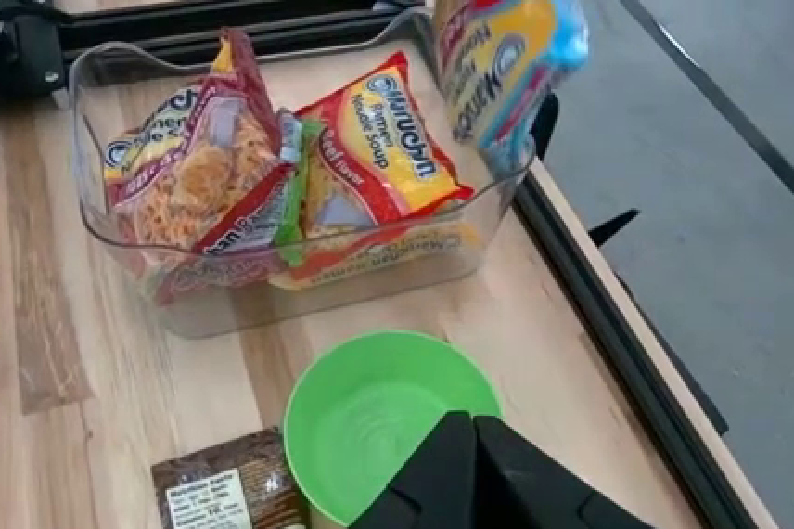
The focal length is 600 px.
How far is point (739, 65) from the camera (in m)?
2.182
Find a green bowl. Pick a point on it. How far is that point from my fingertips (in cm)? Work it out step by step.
Where the fingertips would meet: pixel (476, 439), depth ≈ 10.9 cm
Green bowl: pixel (377, 390), depth ≈ 37.9 cm
Forward = object depth − fingertip depth = 37.9 − 10.9 = 27.0 cm
Right of the fingertips ≈ -3.6 cm
Down from the fingertips ≈ 1.6 cm
Total distance = √(forward² + right² + down²) = √(27.0² + (-3.6)² + 1.6²) = 27.3 cm
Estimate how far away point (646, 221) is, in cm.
172.0
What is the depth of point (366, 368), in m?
0.367
